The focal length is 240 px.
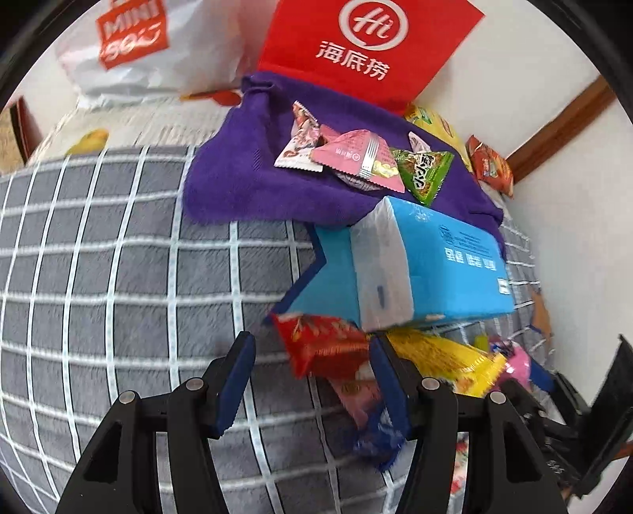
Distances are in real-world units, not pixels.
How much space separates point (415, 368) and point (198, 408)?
0.262 ft

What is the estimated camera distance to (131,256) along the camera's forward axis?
128 millimetres

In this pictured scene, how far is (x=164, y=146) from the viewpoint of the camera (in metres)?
0.160

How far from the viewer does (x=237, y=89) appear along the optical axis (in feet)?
0.814

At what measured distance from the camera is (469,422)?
5.8 cm

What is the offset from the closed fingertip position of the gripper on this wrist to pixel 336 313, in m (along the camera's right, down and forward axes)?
(0.018, -0.007, 0.039)

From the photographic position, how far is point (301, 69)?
229mm

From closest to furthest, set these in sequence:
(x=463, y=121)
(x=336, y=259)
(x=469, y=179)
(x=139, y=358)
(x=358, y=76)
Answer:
(x=139, y=358)
(x=336, y=259)
(x=358, y=76)
(x=469, y=179)
(x=463, y=121)

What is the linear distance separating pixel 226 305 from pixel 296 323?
46 mm

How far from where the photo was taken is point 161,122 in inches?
7.18

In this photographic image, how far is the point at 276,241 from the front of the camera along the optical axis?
17.2 centimetres

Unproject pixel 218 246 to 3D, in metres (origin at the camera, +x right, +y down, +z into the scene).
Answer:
(-0.063, -0.019, 0.157)

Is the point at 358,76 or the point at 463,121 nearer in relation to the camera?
the point at 358,76

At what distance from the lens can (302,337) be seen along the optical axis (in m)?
0.123

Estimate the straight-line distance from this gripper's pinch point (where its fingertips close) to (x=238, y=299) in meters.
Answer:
0.052

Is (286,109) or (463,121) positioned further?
(463,121)

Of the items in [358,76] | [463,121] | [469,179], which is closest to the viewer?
[358,76]

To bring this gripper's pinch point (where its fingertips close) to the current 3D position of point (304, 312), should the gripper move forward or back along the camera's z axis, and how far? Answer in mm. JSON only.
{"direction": "forward", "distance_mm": 30}

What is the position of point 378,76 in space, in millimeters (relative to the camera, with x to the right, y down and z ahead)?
(89, -263, 236)

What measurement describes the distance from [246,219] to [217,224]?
0.021 meters

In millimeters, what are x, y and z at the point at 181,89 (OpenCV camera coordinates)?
(-157, -224, 198)

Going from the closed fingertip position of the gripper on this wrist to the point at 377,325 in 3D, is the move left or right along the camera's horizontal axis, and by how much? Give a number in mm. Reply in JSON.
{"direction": "right", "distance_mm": 44}

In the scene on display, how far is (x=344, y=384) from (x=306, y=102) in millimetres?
317

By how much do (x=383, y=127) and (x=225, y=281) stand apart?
308 mm

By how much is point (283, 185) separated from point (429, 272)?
0.109 m

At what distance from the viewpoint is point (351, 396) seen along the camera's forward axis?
13.0cm

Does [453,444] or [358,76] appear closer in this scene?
[453,444]
